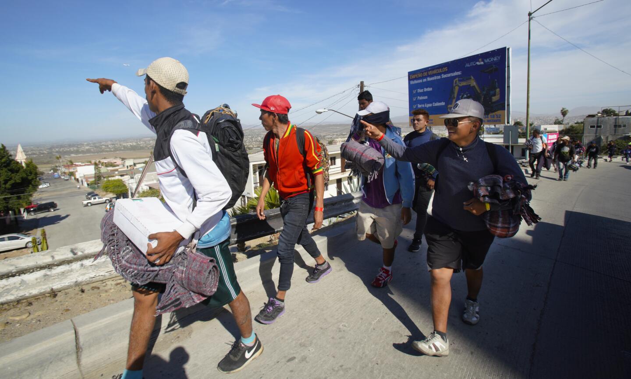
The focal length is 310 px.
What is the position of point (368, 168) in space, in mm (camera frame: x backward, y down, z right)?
(-2971, -205, 509)

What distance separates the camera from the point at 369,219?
3.21m

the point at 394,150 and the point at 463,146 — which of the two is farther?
the point at 394,150

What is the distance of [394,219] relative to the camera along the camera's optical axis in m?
3.10

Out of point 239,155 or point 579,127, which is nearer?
point 239,155

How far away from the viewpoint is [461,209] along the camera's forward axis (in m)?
2.29

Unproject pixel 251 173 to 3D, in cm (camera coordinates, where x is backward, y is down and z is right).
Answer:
(-2556, -136, -533)

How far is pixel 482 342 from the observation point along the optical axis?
7.71 ft

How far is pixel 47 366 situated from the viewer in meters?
1.92

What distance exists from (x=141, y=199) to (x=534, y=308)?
3.25 meters

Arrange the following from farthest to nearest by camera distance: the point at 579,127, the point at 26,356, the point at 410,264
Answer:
the point at 579,127
the point at 410,264
the point at 26,356

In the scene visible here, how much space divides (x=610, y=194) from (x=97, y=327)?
34.7ft

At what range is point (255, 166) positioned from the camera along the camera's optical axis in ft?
87.1

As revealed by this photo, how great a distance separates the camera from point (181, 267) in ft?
5.89

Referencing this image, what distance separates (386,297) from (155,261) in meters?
2.17

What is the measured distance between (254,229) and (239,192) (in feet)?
4.37

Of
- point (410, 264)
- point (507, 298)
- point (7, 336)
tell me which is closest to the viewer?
point (7, 336)

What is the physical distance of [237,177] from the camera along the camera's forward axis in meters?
2.08

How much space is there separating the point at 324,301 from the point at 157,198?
1.84 metres

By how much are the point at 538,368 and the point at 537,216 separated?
3.34 ft

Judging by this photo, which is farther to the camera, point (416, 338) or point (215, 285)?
point (416, 338)

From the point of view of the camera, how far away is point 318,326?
256 centimetres

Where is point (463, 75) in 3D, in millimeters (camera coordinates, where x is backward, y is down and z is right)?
(-16531, -6129, 7964)
